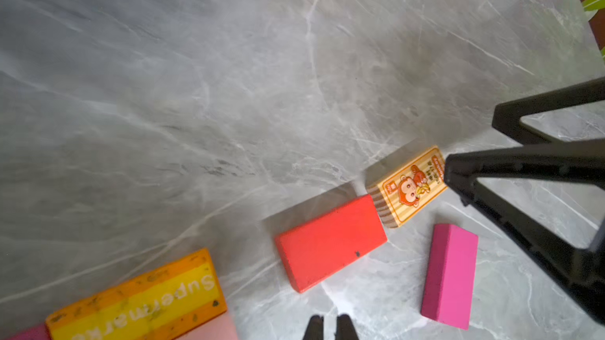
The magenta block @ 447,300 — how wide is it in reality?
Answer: 1.3 inches
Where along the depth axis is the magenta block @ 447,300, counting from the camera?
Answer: 6.7 inches
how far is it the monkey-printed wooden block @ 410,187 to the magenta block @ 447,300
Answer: 2.8 inches
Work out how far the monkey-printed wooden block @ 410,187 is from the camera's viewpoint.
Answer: 6.8 inches
